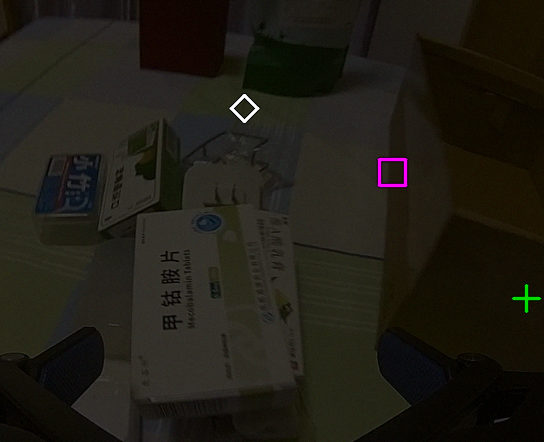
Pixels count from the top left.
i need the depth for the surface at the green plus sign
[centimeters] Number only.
24.2
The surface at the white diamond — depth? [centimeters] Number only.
52.6
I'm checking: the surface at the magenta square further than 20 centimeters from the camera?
yes
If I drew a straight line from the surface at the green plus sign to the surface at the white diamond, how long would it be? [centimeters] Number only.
39.3
